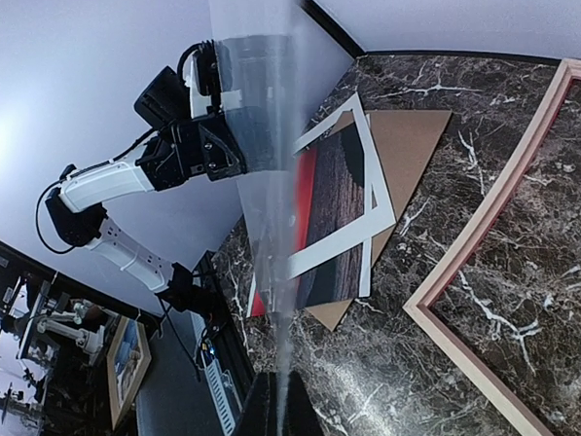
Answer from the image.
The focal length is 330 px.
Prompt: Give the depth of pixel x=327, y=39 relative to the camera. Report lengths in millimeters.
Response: 839 mm

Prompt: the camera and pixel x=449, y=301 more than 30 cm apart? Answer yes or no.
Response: yes

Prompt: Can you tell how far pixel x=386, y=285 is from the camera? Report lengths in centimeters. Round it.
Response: 45 cm

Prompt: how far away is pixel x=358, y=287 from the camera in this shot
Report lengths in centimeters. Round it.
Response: 48 cm

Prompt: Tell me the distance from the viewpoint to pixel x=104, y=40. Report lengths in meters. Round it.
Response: 0.63 m

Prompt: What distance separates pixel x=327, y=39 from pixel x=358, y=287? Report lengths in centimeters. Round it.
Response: 70 cm

